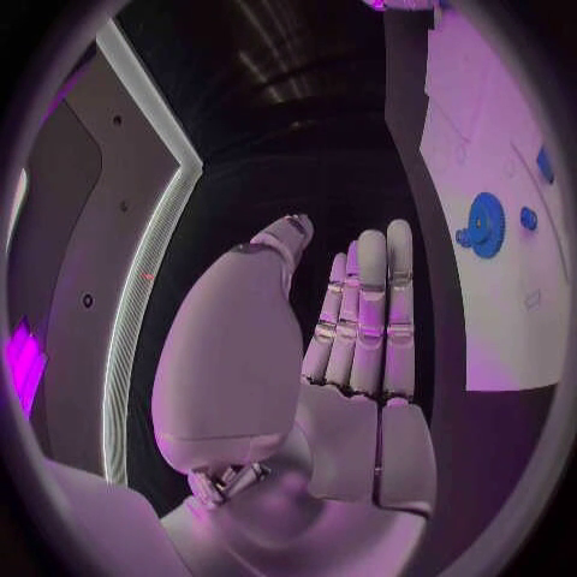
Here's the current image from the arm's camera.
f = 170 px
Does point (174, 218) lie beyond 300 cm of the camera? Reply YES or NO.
NO.
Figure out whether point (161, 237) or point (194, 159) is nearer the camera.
point (161, 237)
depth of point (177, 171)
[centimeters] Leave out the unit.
120.7
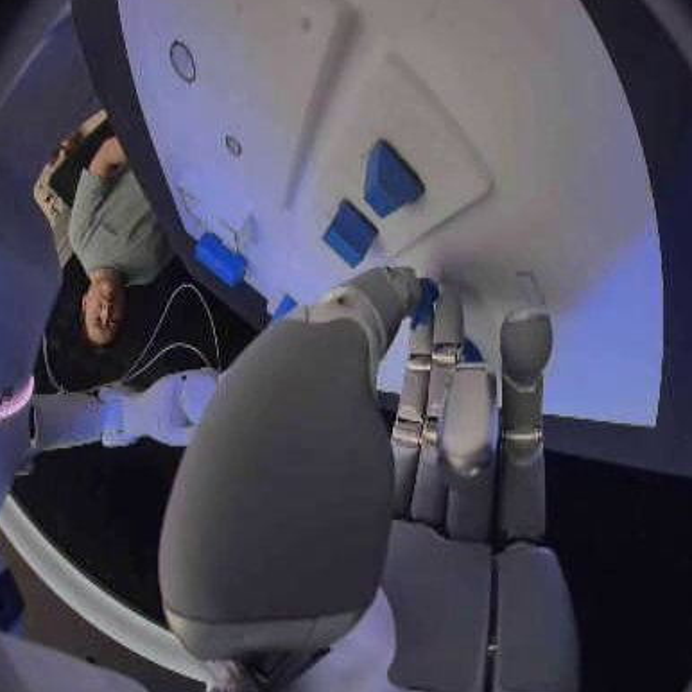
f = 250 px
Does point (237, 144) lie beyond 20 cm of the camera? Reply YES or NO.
NO.
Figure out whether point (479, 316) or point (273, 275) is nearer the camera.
point (479, 316)
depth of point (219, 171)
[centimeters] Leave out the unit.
14.7
